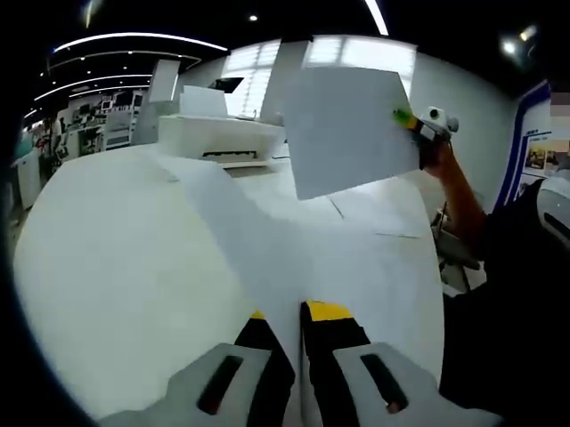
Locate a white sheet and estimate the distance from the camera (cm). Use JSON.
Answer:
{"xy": [294, 249], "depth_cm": 25.9}

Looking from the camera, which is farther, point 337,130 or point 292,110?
point 337,130

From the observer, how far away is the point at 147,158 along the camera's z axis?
461mm

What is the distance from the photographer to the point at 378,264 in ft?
0.882

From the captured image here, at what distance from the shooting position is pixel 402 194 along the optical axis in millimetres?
847

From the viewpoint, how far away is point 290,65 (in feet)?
8.039

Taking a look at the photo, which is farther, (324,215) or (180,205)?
(324,215)

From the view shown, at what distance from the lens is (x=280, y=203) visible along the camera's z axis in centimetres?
39.0

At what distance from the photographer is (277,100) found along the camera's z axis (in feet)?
9.089

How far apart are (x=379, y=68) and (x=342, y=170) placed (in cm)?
267.2

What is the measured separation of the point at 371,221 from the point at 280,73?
129.75 inches

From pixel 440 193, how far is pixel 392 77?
2323 millimetres

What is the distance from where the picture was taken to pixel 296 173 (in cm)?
29.9

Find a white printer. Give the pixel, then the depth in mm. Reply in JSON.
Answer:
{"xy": [218, 133], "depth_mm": 438}

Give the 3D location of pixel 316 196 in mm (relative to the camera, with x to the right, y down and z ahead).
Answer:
(32, -29, 324)

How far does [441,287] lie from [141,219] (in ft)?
1.666

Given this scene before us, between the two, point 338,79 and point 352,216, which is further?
point 352,216

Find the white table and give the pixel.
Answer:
(107, 258)

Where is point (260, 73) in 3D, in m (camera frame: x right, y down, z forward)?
(-0.719, -2.681, 2.822)

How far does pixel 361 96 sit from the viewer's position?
9.65 inches
